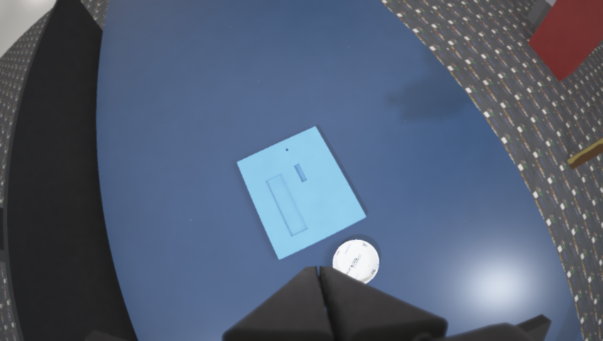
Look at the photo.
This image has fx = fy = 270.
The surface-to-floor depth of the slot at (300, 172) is 5 millimeters.
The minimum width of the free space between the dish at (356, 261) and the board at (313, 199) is 20 millimeters.
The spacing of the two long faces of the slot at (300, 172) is 9 millimeters.
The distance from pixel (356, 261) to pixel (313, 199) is 112 millimeters.
